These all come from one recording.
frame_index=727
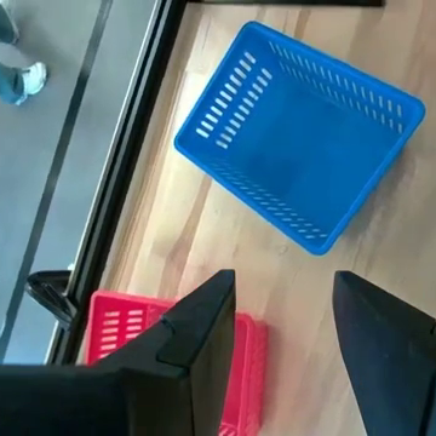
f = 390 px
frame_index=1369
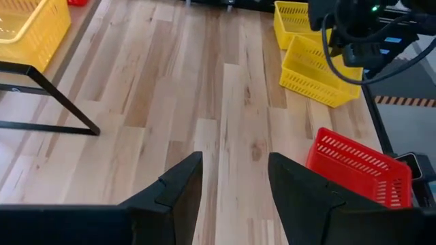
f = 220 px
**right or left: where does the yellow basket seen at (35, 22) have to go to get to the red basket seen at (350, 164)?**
right

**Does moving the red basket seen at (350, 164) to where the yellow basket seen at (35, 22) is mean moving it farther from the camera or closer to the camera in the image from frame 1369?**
closer

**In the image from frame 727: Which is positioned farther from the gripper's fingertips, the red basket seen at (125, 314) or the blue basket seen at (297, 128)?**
the red basket

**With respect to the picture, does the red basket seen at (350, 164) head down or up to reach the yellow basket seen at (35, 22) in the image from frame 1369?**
up

